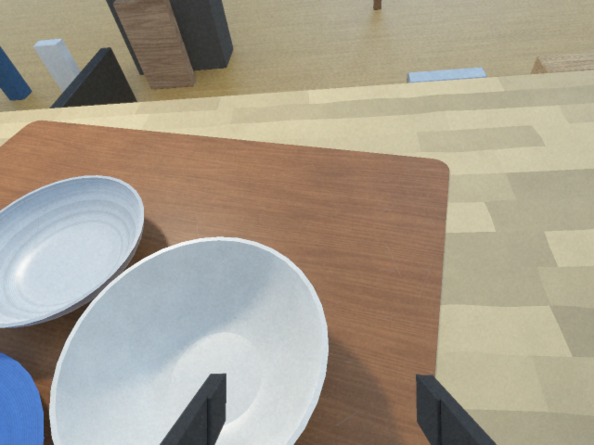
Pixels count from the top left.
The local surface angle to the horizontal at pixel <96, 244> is 0°.
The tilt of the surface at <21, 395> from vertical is 80°.
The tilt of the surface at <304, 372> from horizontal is 56°.
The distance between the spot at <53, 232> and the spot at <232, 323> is 8.4 in.
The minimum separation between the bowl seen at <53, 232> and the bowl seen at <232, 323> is 1.2 in.
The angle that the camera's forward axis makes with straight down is 41°.
